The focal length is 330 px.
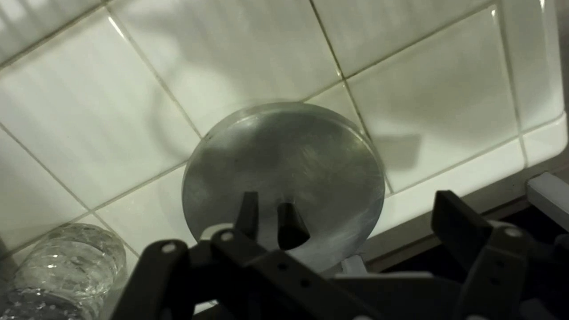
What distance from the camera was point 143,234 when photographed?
279 mm

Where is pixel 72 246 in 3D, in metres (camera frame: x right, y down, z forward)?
(-0.161, 0.063, 0.244)

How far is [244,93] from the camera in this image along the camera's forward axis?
0.738 ft

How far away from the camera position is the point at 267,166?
0.22 metres

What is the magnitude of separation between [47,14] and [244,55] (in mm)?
118

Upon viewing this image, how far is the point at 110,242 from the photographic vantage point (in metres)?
0.27

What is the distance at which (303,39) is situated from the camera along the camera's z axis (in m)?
0.21

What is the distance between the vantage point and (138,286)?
91mm

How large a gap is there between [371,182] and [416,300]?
15.4 centimetres

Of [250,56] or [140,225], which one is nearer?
[250,56]

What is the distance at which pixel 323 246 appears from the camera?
10.23 inches

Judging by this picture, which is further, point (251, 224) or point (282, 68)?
point (282, 68)

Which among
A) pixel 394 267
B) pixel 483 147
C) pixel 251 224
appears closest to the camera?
pixel 251 224

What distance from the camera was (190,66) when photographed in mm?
214

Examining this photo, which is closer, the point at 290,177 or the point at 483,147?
the point at 290,177

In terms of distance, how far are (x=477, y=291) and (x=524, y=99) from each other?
0.23 m

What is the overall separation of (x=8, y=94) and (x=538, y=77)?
0.37m

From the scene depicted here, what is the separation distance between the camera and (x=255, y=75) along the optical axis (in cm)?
21.9

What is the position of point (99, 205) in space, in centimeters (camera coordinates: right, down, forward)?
(-15.0, 3.4, 26.1)

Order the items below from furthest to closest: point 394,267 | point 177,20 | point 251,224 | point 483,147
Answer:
1. point 394,267
2. point 483,147
3. point 177,20
4. point 251,224

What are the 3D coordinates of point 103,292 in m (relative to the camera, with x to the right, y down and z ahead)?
(-0.141, 0.100, 0.251)

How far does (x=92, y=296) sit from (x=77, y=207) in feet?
0.23

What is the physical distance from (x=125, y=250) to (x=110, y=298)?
6.4 cm
